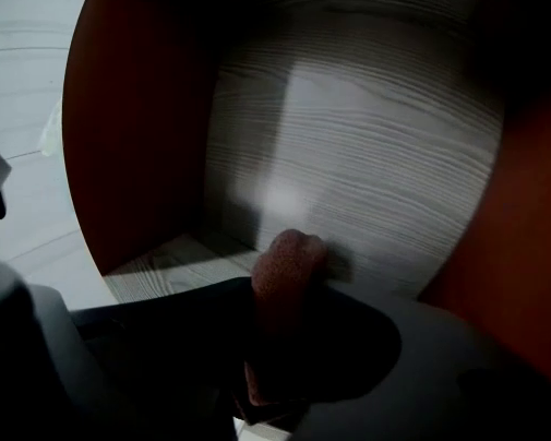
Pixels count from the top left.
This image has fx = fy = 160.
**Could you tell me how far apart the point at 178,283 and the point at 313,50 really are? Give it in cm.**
The distance is about 22.0 cm.

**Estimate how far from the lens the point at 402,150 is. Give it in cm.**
It's about 9.0 cm away.

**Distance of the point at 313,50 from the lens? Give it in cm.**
About 8.6 cm from the camera.

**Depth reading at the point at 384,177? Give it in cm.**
About 10.3 cm.

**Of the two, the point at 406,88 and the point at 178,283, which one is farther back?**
The point at 178,283, it's more distant.

